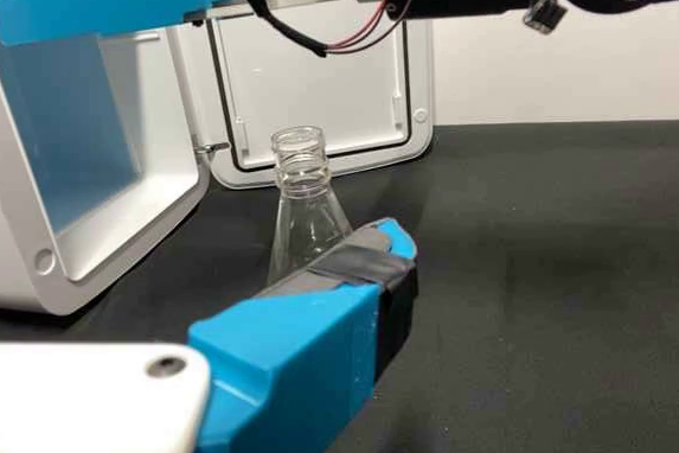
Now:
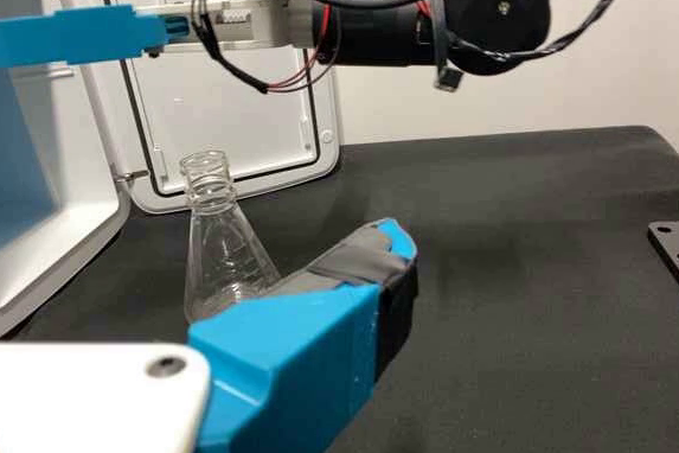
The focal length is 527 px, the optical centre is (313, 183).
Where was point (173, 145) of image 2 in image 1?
[257, 118]
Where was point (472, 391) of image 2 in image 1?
[617, 438]
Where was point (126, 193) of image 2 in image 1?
[205, 166]
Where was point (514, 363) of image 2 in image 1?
[670, 406]
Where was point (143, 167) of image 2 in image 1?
[225, 140]
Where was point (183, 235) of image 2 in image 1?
[262, 214]
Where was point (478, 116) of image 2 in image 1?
[597, 99]
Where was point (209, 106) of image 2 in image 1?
[295, 77]
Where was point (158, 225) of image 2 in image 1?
[236, 202]
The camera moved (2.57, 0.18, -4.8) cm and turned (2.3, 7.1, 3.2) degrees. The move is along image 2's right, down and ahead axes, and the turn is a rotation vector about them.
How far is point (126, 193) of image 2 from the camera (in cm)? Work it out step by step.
Match in image 1: (205, 166)
Lens distortion: small
Corrected for the turn = (205, 166) rotated by (-2.3, -7.1, -3.2) degrees = (135, 195)
Disparity in x = 135 - 126 = 9 px, too small to triangulate
Depth by eye ≈ 62.2 cm
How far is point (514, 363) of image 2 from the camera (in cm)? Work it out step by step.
Match in image 1: (670, 406)
Lens distortion: too large to triangulate
Depth by eye ≈ 33.5 cm
